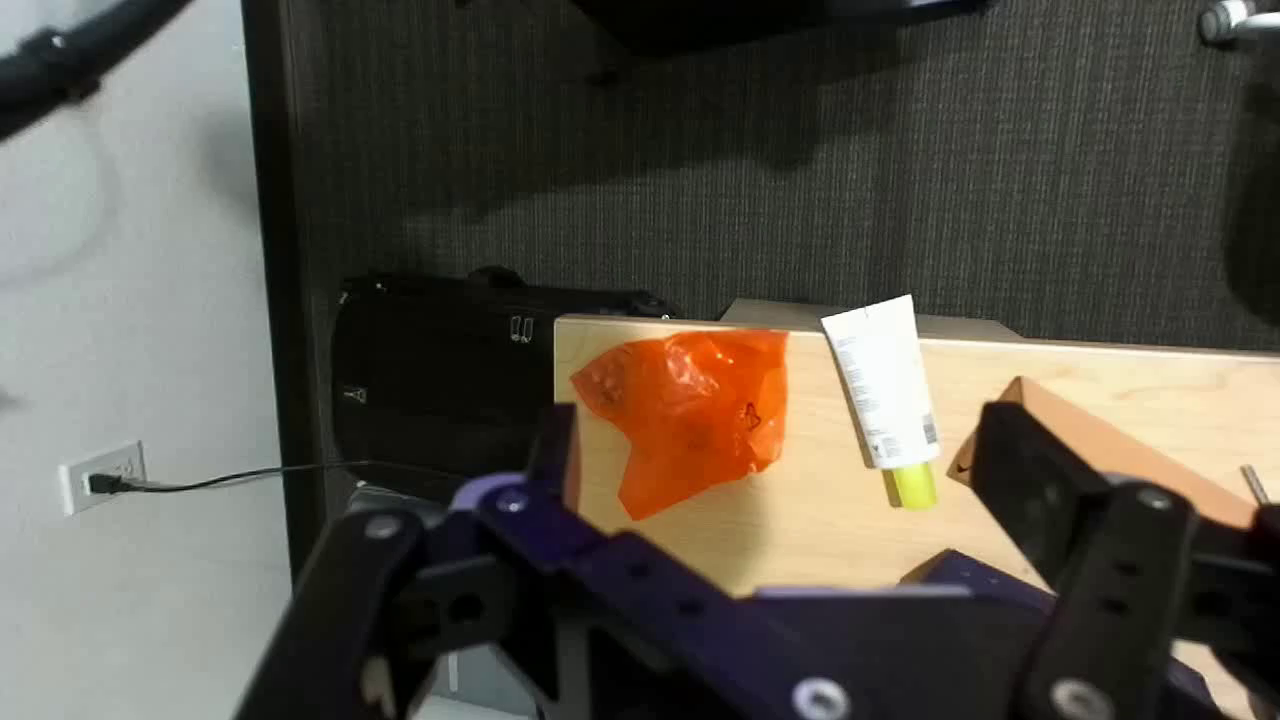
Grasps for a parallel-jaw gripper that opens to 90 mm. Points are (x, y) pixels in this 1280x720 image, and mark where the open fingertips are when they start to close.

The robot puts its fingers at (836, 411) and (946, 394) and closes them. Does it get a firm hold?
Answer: Yes

